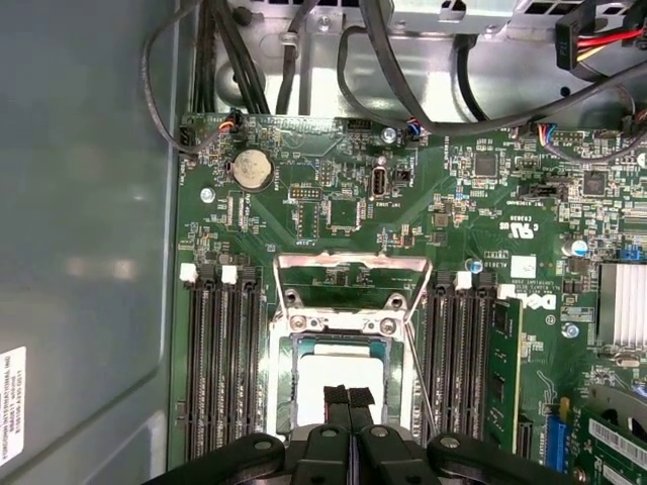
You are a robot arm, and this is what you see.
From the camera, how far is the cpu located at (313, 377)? Roughly 204mm
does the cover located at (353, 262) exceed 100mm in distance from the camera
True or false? True
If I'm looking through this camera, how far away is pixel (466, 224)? Roughly 211mm
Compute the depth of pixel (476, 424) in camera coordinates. Roughly 208mm
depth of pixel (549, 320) Roughly 211mm
